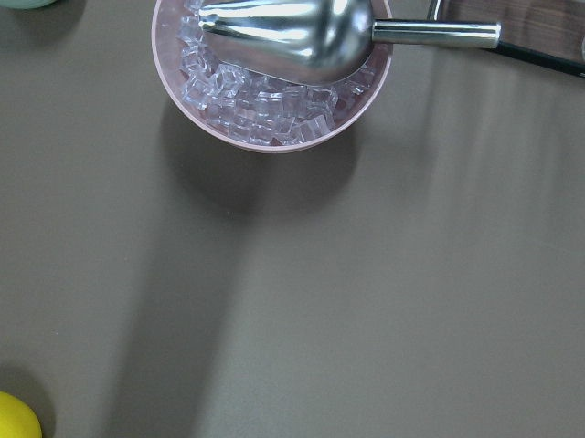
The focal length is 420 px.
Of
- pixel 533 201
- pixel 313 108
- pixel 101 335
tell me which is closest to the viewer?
pixel 313 108

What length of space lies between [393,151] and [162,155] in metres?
0.240

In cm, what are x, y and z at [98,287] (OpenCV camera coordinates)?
(-19.3, 7.0, 41.8)

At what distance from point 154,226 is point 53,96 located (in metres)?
0.175

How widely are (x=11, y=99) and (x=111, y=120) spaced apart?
0.106 metres

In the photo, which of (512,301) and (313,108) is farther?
(512,301)

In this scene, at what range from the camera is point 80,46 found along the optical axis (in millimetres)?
446

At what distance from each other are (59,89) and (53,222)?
13.9 cm

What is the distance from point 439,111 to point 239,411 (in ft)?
1.205

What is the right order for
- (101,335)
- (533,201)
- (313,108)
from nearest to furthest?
(313,108), (101,335), (533,201)

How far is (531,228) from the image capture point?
1.436 ft

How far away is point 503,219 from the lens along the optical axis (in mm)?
438

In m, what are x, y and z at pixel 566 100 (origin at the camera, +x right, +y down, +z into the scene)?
(0.294, -0.127, 0.455)

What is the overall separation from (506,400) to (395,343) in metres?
0.123

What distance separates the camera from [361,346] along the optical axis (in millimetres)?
419

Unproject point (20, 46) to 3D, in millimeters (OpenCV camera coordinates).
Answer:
(-288, -182, 444)

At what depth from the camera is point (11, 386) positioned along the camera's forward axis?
0.405 metres

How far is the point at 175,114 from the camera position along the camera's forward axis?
441 mm

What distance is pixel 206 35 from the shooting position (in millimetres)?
374

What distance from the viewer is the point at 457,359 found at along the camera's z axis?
420mm

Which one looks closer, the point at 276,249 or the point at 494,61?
the point at 276,249

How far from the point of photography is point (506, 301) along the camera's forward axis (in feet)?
1.405
